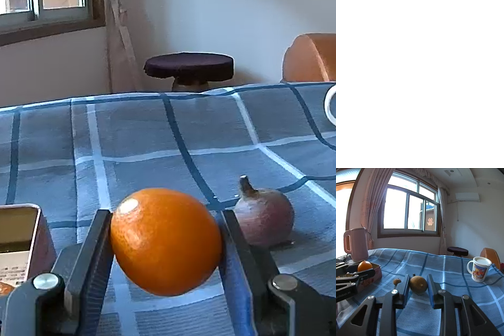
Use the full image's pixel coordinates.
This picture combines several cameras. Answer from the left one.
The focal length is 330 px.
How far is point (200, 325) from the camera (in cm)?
17.6
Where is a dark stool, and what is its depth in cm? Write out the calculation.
Pixel: (190, 67)
Edges: (144, 71), (233, 73)
Apparent span = sqrt((233 - 144)^2 + (73 - 71)^2) = 89 px
True span ≈ 59.9 cm
Distance = focal length * true span / apparent span = 330 * 59.9 / 89 = 222.1 cm
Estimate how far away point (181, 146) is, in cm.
40.2
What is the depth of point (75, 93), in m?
2.103
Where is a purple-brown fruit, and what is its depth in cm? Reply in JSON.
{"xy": [263, 217], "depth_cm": 22.7}
